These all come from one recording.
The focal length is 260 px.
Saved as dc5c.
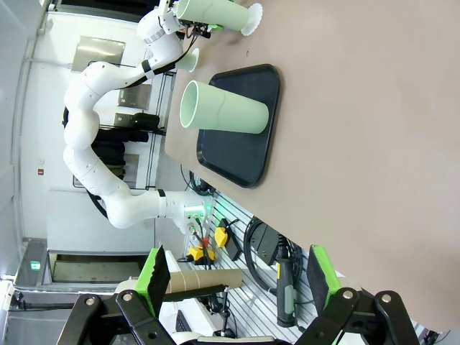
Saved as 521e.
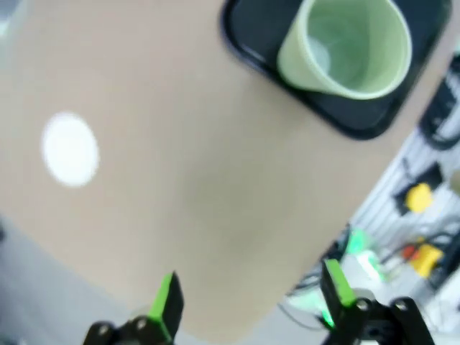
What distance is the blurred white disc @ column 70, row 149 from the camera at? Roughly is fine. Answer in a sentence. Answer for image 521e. The z-distance from the camera to the blurred white disc @ column 70, row 149 is 0.3 m.
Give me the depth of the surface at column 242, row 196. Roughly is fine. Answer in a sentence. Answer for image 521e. The surface at column 242, row 196 is at a depth of 0.3 m.
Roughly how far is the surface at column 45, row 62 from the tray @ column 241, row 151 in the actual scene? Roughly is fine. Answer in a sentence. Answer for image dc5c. The vector from the surface at column 45, row 62 to the tray @ column 241, row 151 has a length of 4.2 m.
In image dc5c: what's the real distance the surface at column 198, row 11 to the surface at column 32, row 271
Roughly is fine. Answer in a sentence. The real-world distance between the surface at column 198, row 11 and the surface at column 32, row 271 is approximately 4.4 m.
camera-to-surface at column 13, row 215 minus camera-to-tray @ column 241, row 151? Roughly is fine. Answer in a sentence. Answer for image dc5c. The distance from the camera to the surface at column 13, row 215 minus the distance to the tray @ column 241, row 151 comes out to 2.6 m.
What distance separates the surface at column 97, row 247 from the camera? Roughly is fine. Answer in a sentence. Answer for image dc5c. The range from the camera to the surface at column 97, row 247 is 4.4 m.
